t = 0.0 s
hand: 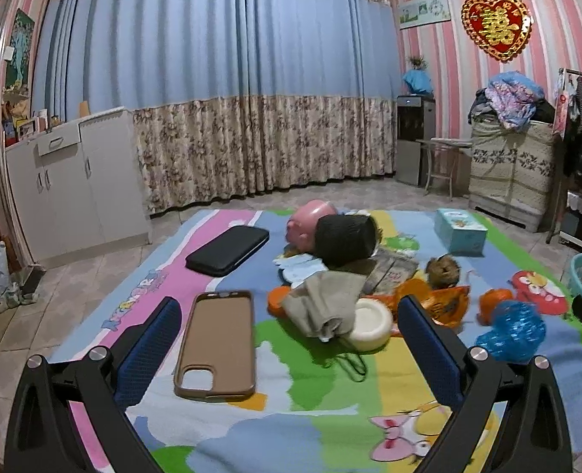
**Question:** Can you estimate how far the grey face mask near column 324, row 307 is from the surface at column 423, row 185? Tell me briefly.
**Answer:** Approximately 2.843 m.

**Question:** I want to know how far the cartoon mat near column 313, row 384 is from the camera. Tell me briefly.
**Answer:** The cartoon mat near column 313, row 384 sits about 0.202 m away.

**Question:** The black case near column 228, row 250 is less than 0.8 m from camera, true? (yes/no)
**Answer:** Yes.

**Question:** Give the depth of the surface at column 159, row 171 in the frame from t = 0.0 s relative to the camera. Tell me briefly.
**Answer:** Around 1.991 m.

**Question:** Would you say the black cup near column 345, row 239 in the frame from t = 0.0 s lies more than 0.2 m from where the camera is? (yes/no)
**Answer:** Yes.

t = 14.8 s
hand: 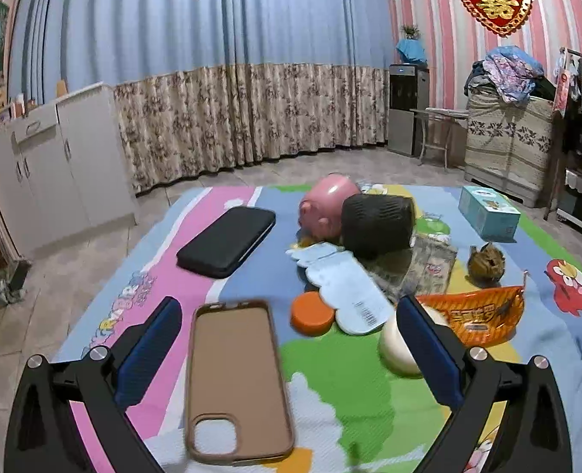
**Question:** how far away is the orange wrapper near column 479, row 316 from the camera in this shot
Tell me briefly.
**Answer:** Maybe 0.203 m.

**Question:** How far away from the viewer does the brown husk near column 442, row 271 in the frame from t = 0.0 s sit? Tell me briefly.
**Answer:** Approximately 0.299 m.

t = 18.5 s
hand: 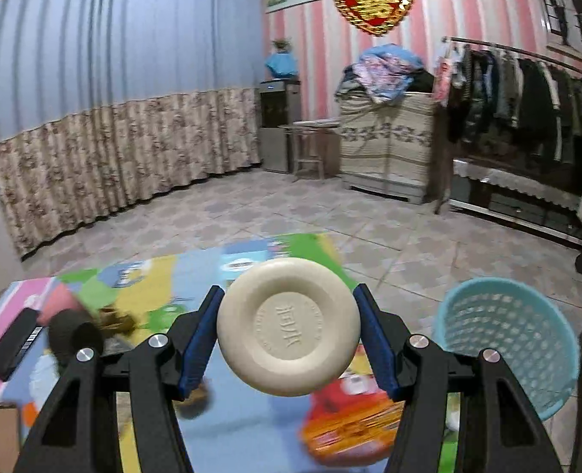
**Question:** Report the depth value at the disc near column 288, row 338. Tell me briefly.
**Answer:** 0.094 m from the camera.

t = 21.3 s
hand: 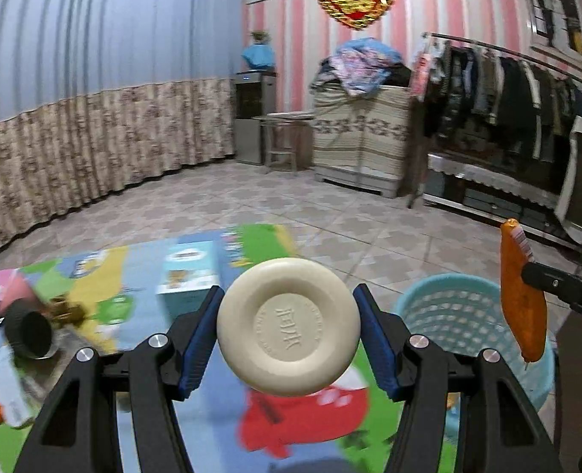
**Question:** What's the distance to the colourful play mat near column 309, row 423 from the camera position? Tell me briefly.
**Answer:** About 0.188 m.

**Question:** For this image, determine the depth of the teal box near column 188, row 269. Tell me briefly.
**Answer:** The camera is 0.304 m from the teal box near column 188, row 269.

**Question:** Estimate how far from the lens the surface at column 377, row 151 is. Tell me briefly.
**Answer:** Estimated at 1.838 m.

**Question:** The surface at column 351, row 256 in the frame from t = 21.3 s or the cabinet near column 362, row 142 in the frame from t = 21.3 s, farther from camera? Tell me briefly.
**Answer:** The cabinet near column 362, row 142 in the frame from t = 21.3 s sits farther back.

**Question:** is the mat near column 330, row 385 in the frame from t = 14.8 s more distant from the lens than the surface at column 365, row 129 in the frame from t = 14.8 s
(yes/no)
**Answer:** No.

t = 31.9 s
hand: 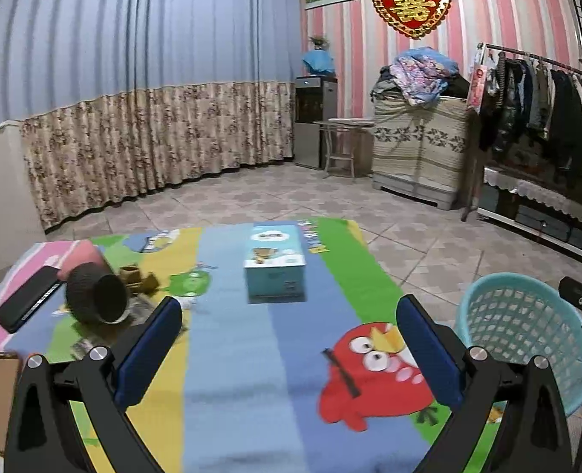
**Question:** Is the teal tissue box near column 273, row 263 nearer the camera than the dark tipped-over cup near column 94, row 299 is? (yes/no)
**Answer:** No.

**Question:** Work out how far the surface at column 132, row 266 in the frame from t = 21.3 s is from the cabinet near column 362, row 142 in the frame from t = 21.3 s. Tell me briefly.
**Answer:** My estimate is 1.863 m.

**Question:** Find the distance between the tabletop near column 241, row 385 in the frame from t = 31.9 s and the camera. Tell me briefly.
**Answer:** I'd estimate 0.208 m.

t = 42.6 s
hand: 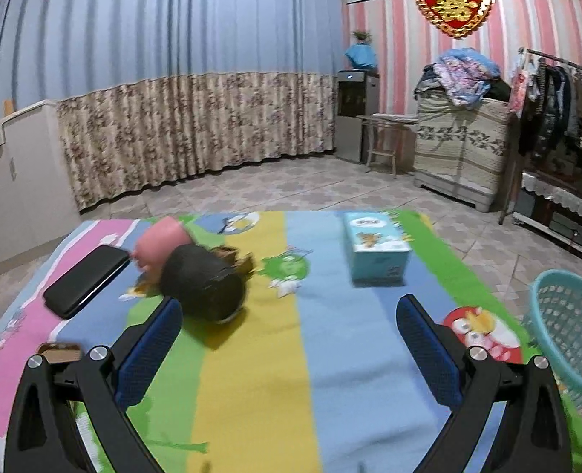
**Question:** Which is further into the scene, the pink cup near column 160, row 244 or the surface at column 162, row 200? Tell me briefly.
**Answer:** The surface at column 162, row 200, by depth.

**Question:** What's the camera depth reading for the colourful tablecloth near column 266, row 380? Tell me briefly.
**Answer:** 0.202 m from the camera.

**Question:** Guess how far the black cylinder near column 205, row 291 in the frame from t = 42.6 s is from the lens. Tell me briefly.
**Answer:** About 0.224 m from the camera.

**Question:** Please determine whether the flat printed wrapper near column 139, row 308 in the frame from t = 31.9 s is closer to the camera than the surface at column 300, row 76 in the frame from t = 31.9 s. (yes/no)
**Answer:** Yes.

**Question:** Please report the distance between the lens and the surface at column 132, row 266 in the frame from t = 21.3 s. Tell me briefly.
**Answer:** Its depth is about 0.368 m.

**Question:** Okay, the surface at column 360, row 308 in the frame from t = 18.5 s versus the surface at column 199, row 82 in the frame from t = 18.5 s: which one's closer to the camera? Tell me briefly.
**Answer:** Closer: the surface at column 360, row 308 in the frame from t = 18.5 s

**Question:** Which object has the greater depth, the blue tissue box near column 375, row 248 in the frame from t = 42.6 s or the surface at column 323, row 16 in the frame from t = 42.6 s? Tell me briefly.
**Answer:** My answer is the surface at column 323, row 16 in the frame from t = 42.6 s.

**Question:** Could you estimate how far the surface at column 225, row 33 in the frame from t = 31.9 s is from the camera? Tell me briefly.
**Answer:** About 1.959 m from the camera.

